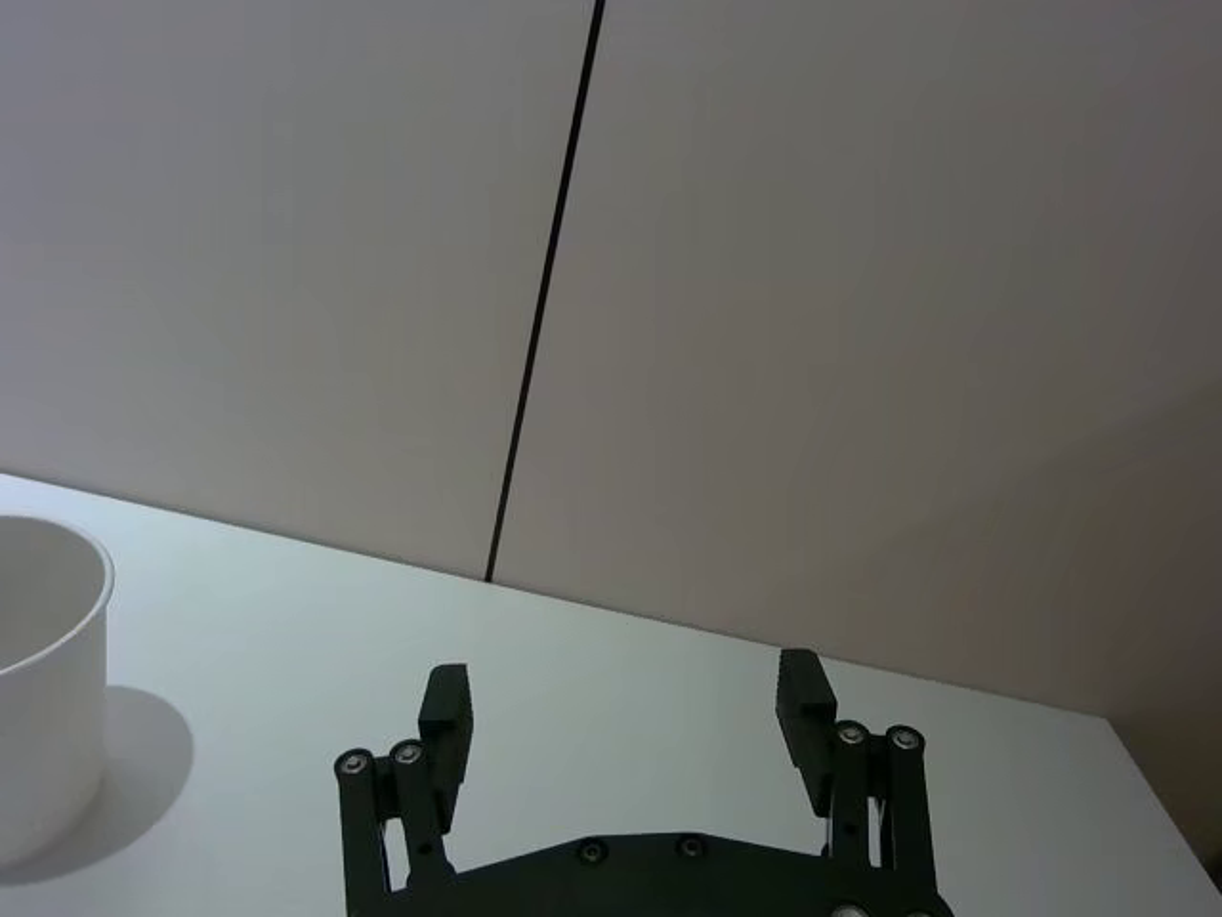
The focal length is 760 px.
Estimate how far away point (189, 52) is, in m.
0.341
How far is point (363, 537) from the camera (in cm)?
46.7
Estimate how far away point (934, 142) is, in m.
0.333
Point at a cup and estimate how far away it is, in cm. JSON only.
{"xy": [58, 574], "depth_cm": 28.0}
